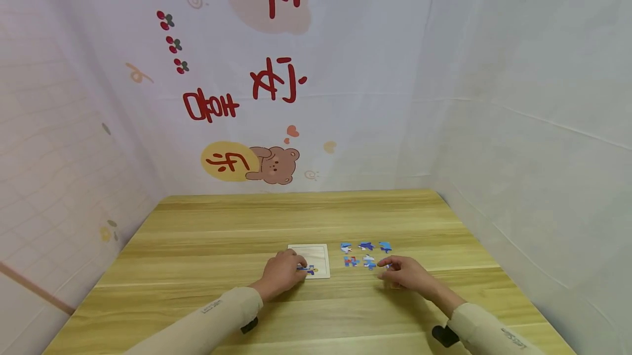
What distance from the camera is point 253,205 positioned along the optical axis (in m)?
0.786

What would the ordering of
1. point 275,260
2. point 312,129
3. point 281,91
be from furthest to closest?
point 312,129
point 281,91
point 275,260

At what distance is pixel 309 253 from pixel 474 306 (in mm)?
373

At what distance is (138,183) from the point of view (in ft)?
2.234

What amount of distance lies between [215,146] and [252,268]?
40.7cm

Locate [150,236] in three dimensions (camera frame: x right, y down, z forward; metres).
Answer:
(-0.486, 0.193, 0.670)

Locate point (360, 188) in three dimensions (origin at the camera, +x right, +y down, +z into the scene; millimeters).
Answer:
(161, 48, 857)

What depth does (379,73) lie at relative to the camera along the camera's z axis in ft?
2.085

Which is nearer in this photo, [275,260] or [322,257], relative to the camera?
[275,260]

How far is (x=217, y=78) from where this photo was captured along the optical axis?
1.882 ft

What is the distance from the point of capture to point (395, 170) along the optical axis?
32.30 inches

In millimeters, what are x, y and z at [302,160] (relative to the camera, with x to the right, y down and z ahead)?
(-52, -60, 772)

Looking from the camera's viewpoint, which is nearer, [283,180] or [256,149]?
[256,149]

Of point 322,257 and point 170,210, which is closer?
point 322,257

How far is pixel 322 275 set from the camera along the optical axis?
57.1 cm

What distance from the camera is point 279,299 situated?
512mm

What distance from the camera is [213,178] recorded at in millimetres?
772

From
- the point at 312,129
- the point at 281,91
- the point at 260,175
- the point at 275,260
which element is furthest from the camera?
the point at 260,175

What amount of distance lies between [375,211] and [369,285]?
0.922 feet

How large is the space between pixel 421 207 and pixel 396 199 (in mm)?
85

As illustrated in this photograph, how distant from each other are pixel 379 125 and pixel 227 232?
58.6 cm

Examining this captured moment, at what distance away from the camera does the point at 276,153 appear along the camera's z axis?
0.739 metres

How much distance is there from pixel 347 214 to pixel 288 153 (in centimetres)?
29.2
